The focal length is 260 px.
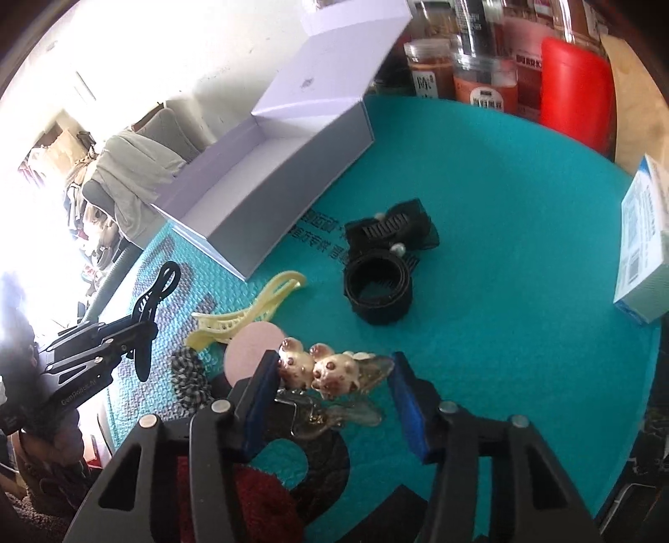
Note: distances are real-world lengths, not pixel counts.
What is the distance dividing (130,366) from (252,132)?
0.404m

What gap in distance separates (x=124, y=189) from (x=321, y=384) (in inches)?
37.72

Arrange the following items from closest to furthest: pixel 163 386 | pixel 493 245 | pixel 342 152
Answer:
pixel 493 245 → pixel 163 386 → pixel 342 152

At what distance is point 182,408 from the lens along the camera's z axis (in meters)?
0.174

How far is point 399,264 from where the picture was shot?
15.2 cm

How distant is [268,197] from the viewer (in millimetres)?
205

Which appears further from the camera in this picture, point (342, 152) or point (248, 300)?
point (342, 152)

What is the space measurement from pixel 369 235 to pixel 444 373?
10.2 cm

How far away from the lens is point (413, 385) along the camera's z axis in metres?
0.085

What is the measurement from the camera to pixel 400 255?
16.6cm

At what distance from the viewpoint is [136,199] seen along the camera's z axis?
0.656 meters

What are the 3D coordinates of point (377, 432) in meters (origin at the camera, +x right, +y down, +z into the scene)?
(0.026, 0.084, 0.129)

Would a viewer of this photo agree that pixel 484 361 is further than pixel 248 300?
No

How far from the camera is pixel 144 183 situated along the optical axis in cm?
66.3

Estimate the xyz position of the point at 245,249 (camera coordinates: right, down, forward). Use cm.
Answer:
(-7.4, -3.2, 21.0)

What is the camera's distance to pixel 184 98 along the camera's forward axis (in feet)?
2.213

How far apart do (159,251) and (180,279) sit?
0.392 ft
